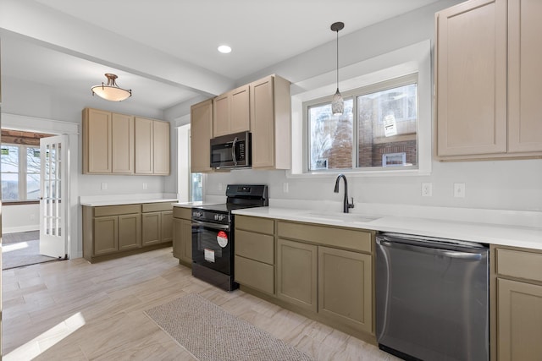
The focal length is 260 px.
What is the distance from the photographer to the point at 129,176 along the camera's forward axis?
188 inches

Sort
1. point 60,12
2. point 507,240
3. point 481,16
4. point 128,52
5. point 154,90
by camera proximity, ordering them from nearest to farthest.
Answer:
point 507,240
point 481,16
point 60,12
point 128,52
point 154,90

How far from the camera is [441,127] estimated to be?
5.90 feet

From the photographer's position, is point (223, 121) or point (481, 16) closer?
point (481, 16)

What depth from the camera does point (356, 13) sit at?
2.29 meters

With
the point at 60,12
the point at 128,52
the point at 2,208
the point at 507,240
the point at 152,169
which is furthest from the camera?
the point at 2,208

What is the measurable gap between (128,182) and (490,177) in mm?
5150

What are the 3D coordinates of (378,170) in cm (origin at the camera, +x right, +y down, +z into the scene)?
(106, -10, 252)

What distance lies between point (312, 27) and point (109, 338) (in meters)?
3.25

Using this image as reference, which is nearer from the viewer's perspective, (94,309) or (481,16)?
(481,16)

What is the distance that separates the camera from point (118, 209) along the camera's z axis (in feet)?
13.2

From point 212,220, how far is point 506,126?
2674 mm

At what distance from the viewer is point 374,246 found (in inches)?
72.9

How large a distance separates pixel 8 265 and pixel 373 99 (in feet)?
17.7

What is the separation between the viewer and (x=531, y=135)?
5.05 ft

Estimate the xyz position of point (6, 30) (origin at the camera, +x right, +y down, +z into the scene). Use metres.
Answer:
(-2.03, -1.16, 1.96)

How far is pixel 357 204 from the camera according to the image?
2508mm

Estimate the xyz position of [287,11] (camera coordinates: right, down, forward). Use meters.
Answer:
(0.15, -1.50, 2.27)

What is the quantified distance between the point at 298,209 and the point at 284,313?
107 centimetres

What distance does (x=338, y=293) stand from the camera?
2.03m

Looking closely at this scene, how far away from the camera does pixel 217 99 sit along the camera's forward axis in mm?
3438

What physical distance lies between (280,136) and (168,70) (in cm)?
154

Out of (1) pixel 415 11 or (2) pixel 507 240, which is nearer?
(2) pixel 507 240
